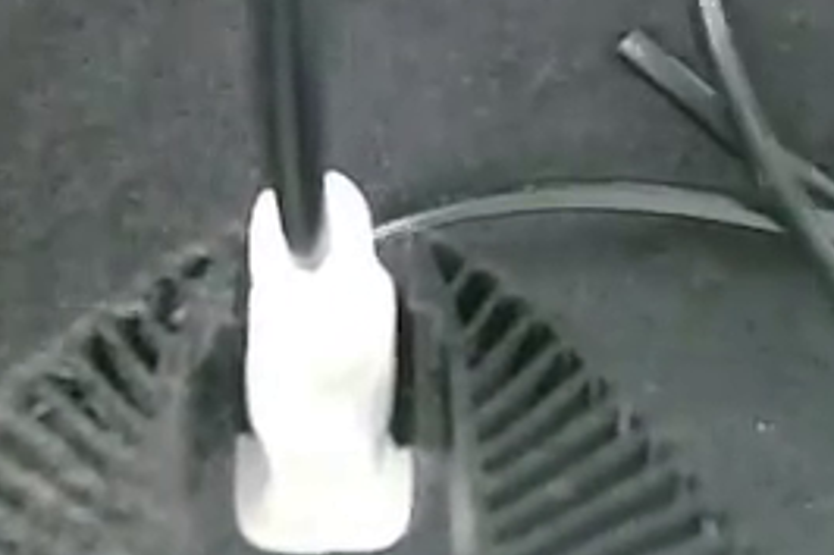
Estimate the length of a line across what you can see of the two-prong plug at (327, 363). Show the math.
Real span ≈ 1.3 cm
Edge pixels: (246, 363), (396, 363)
Span in the image = 396 - 246 = 150 px
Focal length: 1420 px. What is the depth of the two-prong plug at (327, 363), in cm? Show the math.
Depth = focal length × real span / span in the image = 1420 × 1.3 / 150 = 12.3 cm
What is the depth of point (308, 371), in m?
0.117
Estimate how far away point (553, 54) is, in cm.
20.8
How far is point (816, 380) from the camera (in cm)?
20.7
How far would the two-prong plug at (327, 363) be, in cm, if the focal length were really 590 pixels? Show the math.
Depth = focal length × real span / span in the image = 590 × 1.3 / 150 = 5.1 cm
